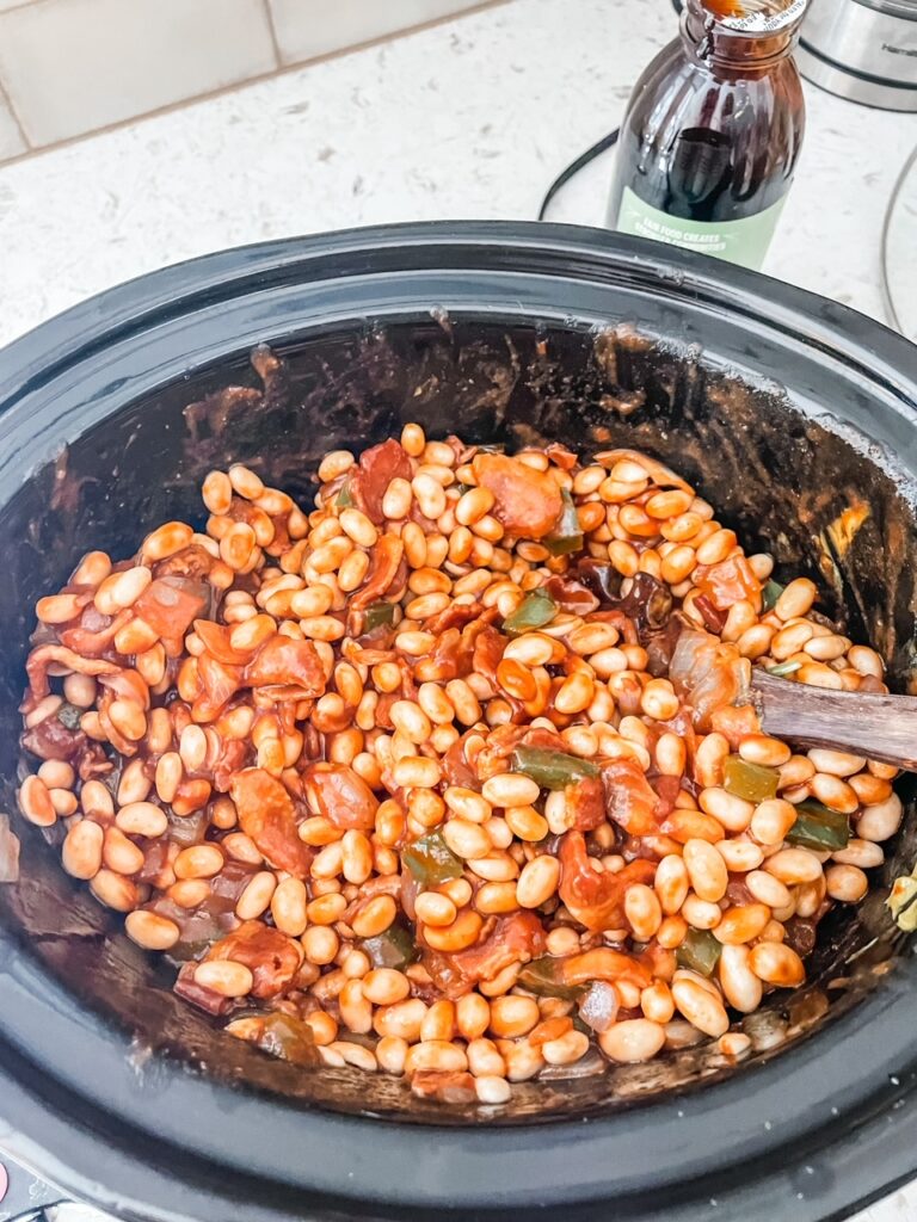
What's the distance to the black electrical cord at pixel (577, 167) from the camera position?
Around 0.724 m.
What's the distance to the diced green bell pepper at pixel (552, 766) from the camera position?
Around 0.504 m.
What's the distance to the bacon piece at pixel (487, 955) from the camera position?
Around 0.492 m.
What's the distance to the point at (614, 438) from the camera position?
Around 0.567 m.
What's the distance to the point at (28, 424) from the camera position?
Around 0.494 m.
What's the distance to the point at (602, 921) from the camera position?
Around 0.493 m.
